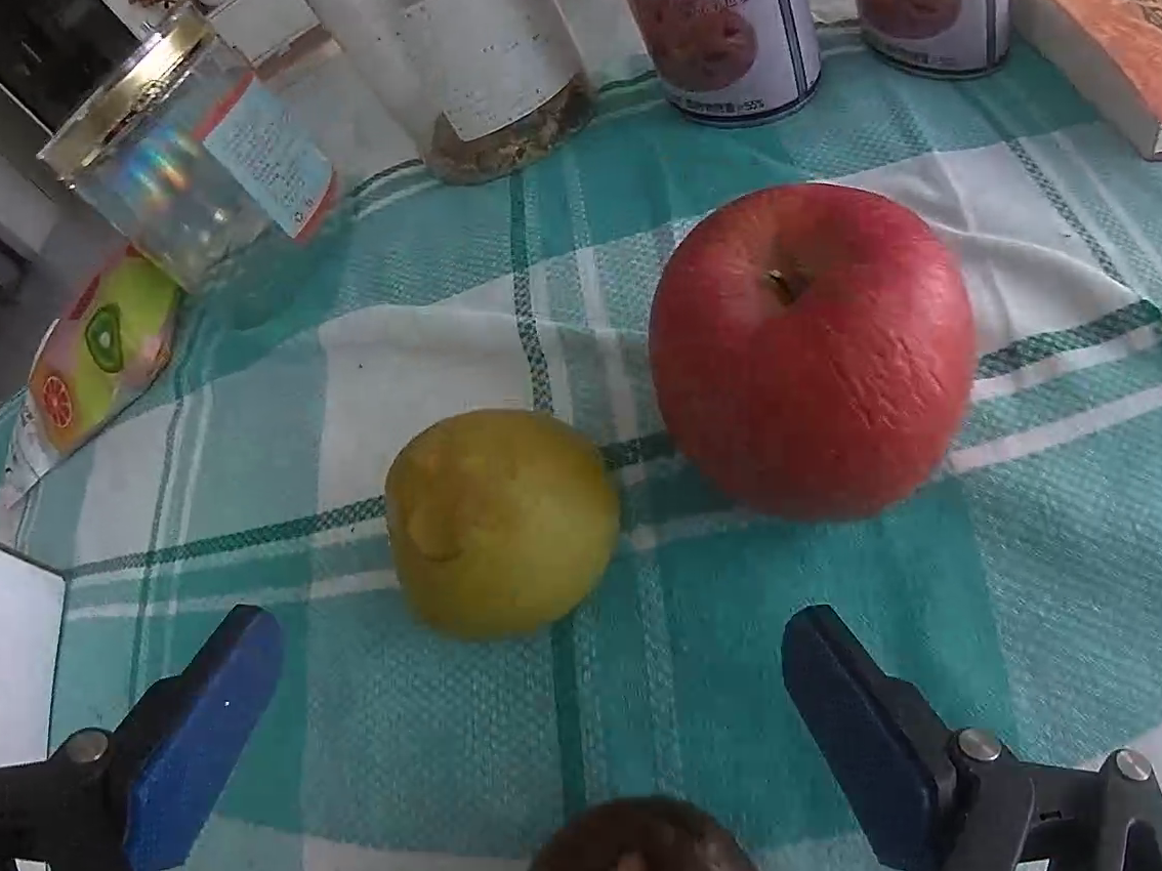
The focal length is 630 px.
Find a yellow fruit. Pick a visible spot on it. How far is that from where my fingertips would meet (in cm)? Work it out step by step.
Where the fingertips would meet: pixel (534, 607), depth ≈ 12.9 cm
Yellow fruit: pixel (505, 516), depth ≈ 11.4 cm
Forward = object depth - fingertip depth = 11.4 - 12.9 = -1.5 cm
Right of the fingertips ≈ -0.5 cm
Down from the fingertips ≈ -2.1 cm
Distance = sqrt(forward^2 + right^2 + down^2) = sqrt((-1.5)^2 + (-0.5)^2 + (-2.1)^2) = 2.6 cm
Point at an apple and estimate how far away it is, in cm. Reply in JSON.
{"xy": [813, 323], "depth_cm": 9.0}
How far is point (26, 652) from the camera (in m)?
0.21
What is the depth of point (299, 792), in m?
0.15
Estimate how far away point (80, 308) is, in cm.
27.3
